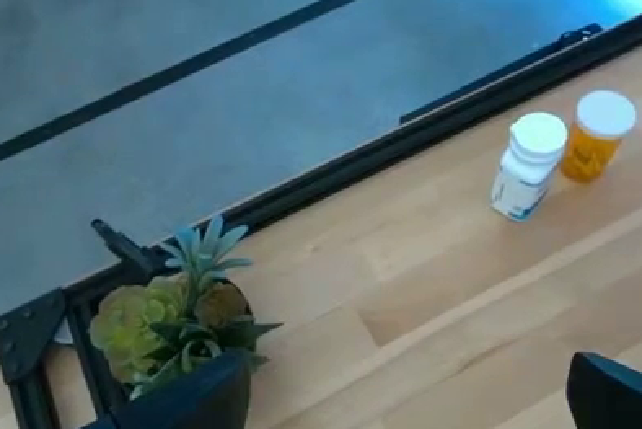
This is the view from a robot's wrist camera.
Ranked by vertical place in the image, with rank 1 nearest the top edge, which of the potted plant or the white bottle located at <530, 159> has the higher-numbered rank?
The potted plant
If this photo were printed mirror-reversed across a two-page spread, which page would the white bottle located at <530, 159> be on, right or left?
Left
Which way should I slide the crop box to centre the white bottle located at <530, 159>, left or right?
Right
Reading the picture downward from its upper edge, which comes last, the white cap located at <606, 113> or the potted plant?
The potted plant
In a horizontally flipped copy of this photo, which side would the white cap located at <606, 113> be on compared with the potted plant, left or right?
Left
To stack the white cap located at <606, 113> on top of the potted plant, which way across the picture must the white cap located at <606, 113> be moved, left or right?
Left
